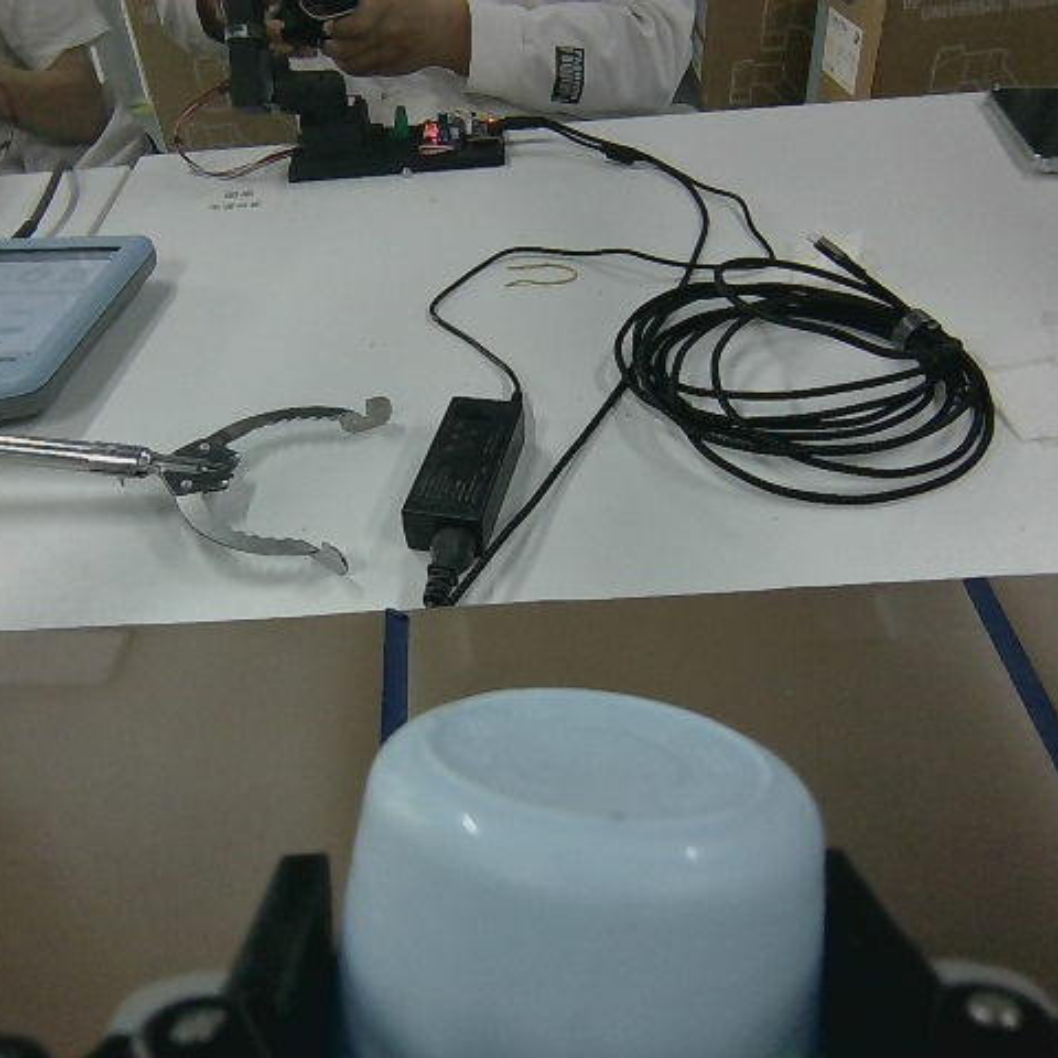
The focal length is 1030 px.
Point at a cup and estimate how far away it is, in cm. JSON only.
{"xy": [589, 865], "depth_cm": 11.8}
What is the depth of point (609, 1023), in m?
0.116
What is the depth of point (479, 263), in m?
0.799
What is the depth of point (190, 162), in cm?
98.7
